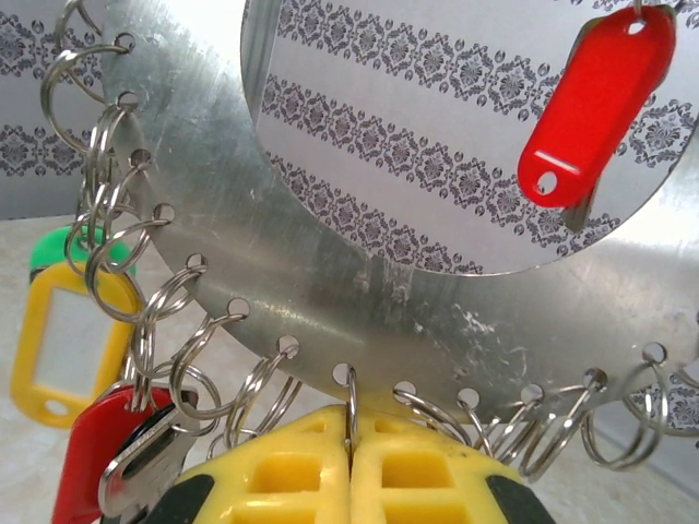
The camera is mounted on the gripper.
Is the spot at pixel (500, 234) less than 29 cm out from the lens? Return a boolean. false
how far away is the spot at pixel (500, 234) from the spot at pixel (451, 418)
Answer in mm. 549 mm
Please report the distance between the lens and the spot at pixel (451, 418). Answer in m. 0.082 m
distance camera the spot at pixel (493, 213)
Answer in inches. 23.3 in
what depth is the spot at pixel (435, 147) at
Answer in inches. 24.6 in
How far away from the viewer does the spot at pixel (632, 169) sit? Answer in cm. 49.0 cm
